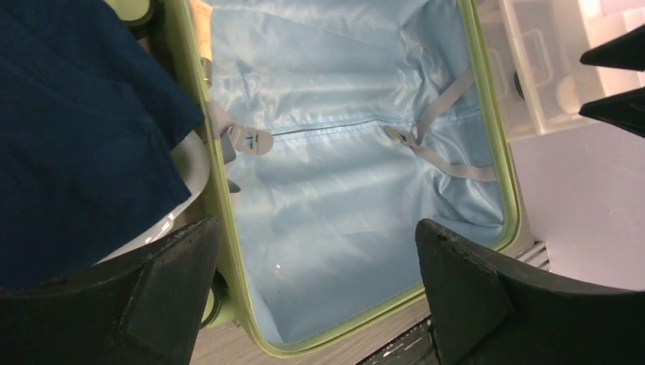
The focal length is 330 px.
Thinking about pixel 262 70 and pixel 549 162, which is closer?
pixel 262 70

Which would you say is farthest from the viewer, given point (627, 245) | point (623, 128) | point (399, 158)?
point (627, 245)

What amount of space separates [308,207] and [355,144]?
4.91 inches

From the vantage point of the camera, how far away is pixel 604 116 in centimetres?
32.4

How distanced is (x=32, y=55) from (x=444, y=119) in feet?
1.626

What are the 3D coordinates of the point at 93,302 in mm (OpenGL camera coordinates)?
(-46, -24, -66)

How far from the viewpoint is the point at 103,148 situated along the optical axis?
0.231 m

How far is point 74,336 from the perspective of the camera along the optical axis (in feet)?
0.201

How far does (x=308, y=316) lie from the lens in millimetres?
336

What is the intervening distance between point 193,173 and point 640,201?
766 millimetres

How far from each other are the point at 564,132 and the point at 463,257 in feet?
2.441

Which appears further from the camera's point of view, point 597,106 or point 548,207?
point 548,207

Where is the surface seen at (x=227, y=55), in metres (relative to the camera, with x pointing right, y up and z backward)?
(-0.113, 0.154, -0.393)

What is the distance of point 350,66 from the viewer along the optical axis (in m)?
0.487

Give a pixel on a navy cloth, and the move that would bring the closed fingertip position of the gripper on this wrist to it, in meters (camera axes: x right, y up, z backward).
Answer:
(77, 137), offset (-0.168, 0.051, -0.077)

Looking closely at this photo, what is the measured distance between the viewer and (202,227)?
0.418 ft

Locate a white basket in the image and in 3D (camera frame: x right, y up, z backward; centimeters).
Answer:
(188, 168), at (-10.9, 1.3, -26.7)

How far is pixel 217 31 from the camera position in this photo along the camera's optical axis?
1.291 feet

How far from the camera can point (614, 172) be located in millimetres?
619
